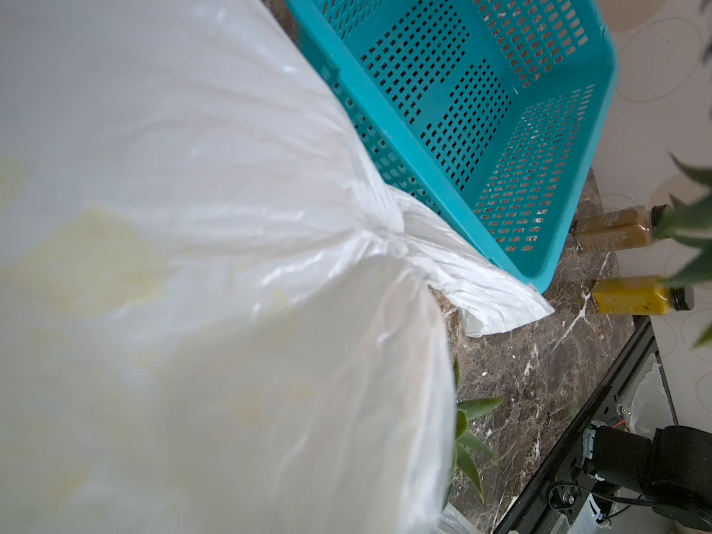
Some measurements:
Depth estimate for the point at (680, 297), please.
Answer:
~37.1 centimeters
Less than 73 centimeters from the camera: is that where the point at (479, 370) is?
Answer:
yes
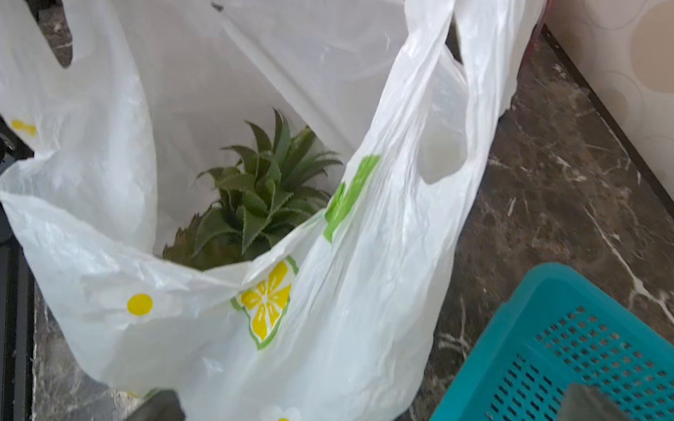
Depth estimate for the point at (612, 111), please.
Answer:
~54.5 centimeters
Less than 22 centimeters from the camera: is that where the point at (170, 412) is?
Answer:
yes
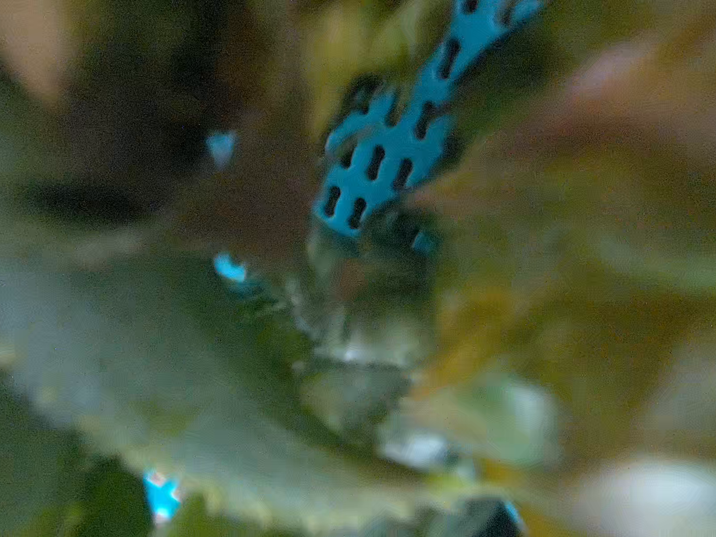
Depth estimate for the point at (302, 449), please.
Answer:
~4.1 centimeters
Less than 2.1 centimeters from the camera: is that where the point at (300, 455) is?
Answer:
no
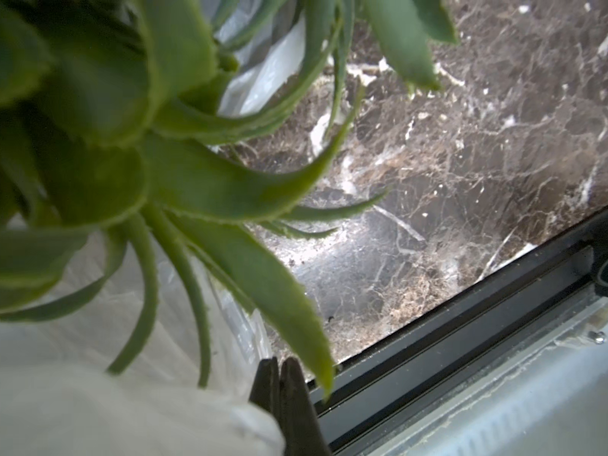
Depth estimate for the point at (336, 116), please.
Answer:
~12.9 centimeters
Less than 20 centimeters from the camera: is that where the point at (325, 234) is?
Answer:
yes
